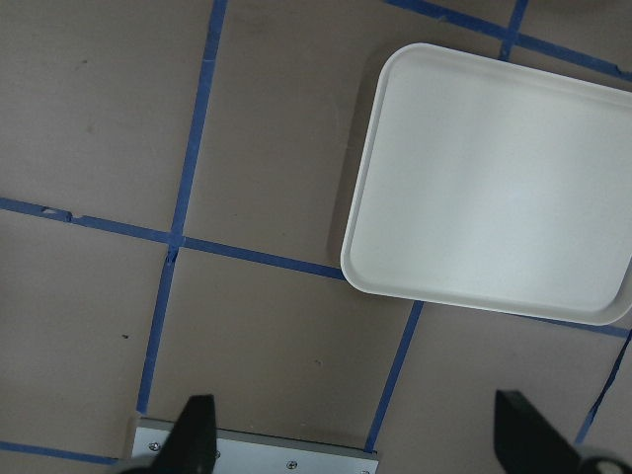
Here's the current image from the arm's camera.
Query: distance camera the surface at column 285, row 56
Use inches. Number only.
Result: 14.7
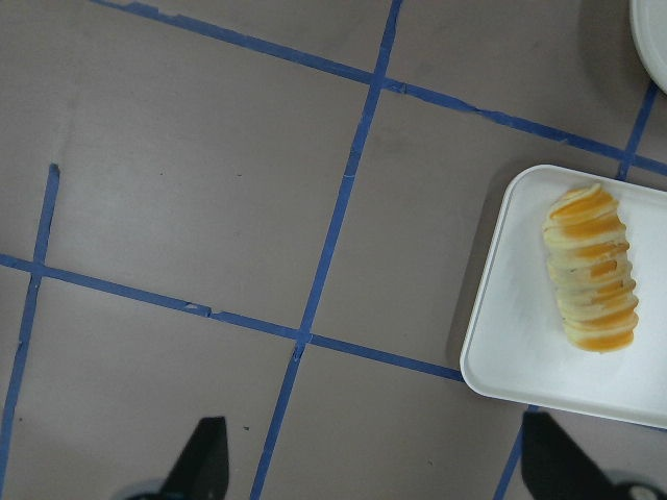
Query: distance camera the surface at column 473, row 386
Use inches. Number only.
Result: 18.0
